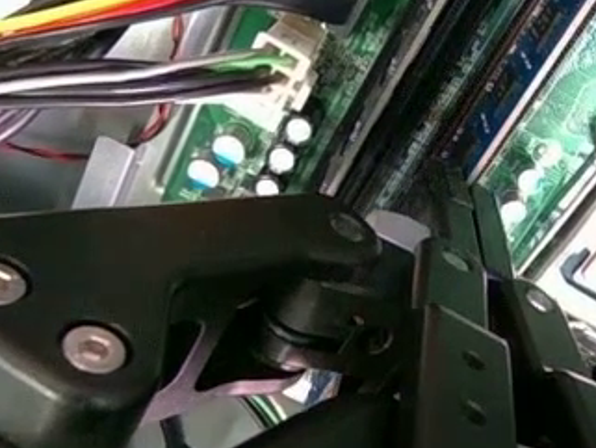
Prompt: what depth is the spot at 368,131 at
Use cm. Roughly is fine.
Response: 17 centimeters

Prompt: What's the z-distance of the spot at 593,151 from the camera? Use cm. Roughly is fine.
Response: 17 centimeters

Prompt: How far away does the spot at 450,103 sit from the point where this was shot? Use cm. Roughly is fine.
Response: 17 centimeters

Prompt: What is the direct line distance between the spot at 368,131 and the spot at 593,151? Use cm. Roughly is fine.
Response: 5 centimeters

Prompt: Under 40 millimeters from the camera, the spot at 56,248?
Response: no

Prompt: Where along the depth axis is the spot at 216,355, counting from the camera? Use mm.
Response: 107 millimeters

